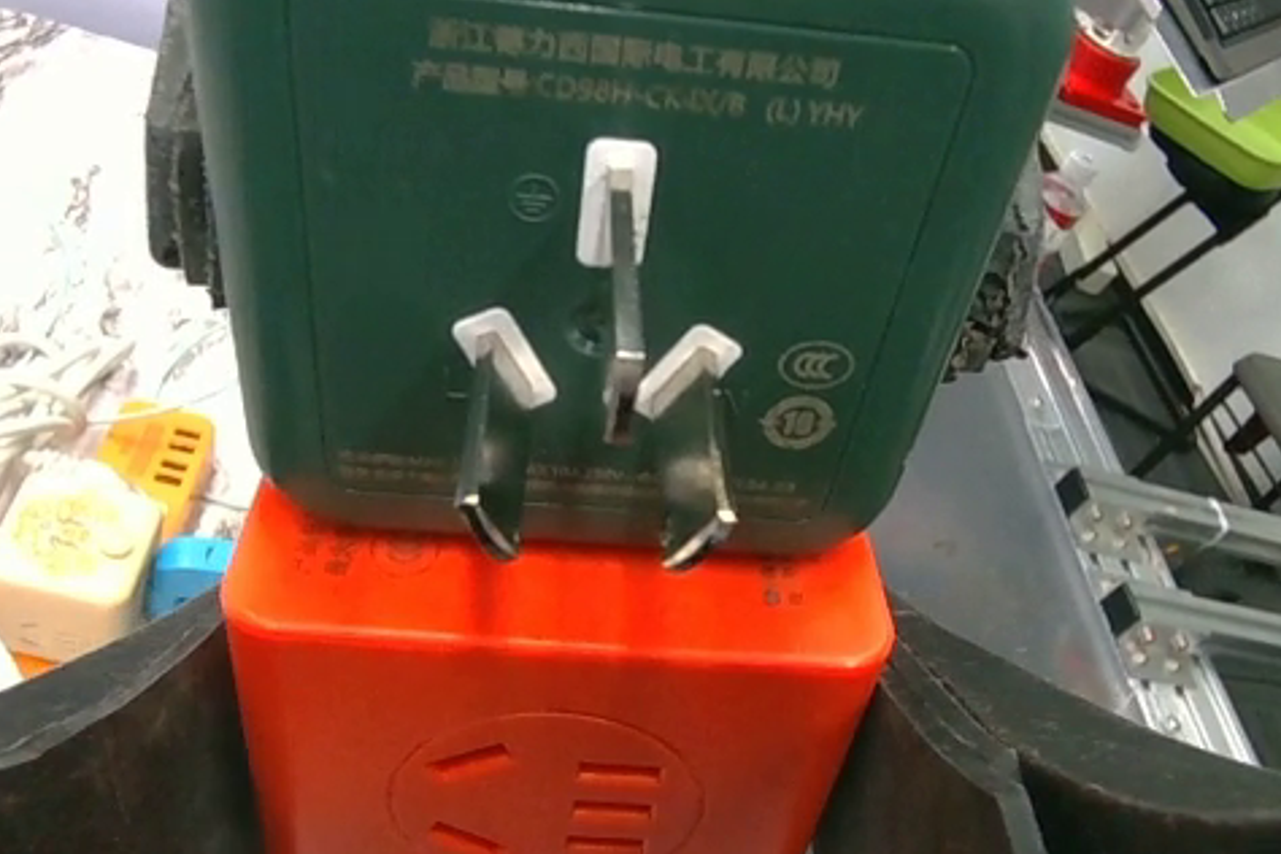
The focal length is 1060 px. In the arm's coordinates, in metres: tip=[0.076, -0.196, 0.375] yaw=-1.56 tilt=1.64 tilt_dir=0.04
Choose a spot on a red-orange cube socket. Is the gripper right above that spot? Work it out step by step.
Red-orange cube socket: pixel (560, 755)
Where the gripper would land: below the image
Gap right in the image ≈ -0.008 m
Gap up in the image ≈ -0.045 m, ignoring height (the point only appears above the landing spot because of the viewpoint)
Image right, in the arm's axes = (cos(yaw), sin(yaw)) = (cos(-1.56), sin(-1.56)) = (0.011, -1.000)
Image up, in the arm's axes = (-sin(yaw), cos(yaw)) = (1.000, 0.011)
Move = gap right × image right + gap up × image up = -0.008 × (0.011, -1.000) + (-0.045) × (1.000, 0.011) = (-0.045, 0.008) m
Goal = tip + move = (0.076, -0.196) + (-0.045, 0.008) = (0.031, -0.188) m
Length of the move = √((-0.045)² + 0.008²) = 0.046 m
Lined up (within 0.02 m)? 0.046 ≥ 0.02, so no
